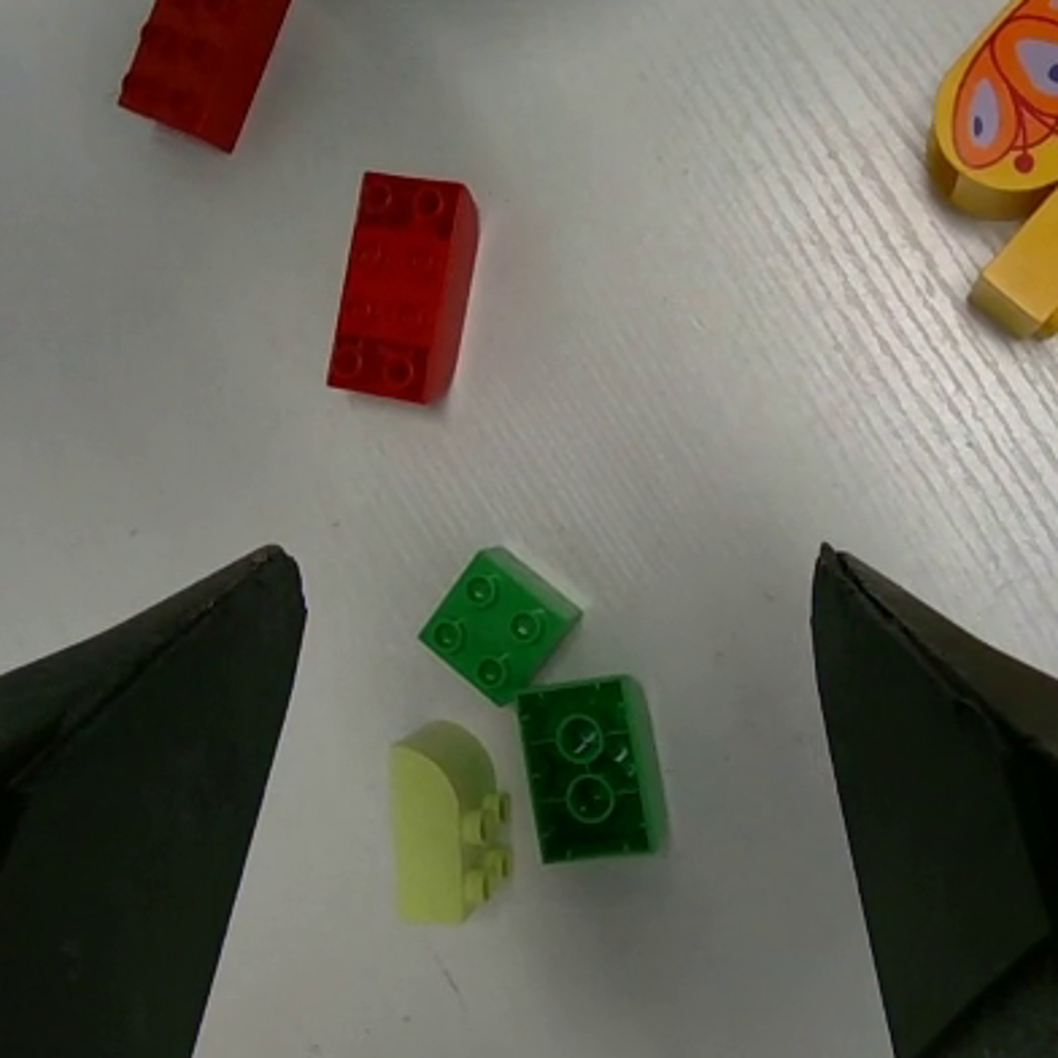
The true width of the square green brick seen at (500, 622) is 3.2 cm.
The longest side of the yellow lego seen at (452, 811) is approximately 5.3 cm.
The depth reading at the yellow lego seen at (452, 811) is 28.2 cm.
